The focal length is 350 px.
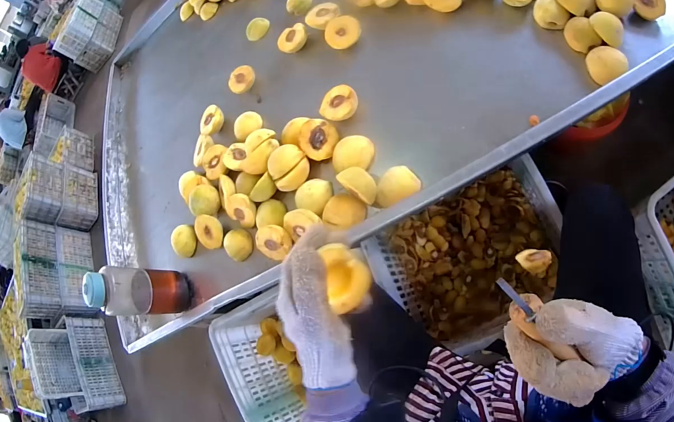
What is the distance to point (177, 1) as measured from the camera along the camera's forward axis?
1.000m

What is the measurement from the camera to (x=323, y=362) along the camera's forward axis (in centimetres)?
31.2

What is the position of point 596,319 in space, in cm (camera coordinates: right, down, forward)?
(17.4, 7.9, 18.2)

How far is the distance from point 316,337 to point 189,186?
50.1cm

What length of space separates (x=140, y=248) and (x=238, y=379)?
0.437m

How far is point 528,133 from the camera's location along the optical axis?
1.301 ft

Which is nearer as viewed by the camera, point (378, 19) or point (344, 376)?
point (344, 376)

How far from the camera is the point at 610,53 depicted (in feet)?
1.155

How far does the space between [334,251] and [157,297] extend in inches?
23.14

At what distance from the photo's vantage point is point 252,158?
1.947 ft

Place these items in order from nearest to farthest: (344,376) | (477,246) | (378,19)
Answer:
1. (344,376)
2. (378,19)
3. (477,246)

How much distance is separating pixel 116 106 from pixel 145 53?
0.719 ft

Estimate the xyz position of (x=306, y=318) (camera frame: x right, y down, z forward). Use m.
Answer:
(-0.030, 0.098, 0.308)

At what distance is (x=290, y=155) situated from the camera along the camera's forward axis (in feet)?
1.834

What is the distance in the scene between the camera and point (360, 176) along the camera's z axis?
1.647 ft

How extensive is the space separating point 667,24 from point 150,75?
1.333 meters

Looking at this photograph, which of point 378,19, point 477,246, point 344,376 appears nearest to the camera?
point 344,376

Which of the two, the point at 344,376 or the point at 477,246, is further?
the point at 477,246

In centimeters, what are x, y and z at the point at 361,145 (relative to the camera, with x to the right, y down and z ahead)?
(3.7, -10.1, 53.2)

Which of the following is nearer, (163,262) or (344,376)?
(344,376)

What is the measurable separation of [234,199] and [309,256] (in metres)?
0.347

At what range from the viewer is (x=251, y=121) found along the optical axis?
0.668 m

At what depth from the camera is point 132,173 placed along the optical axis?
0.919 m
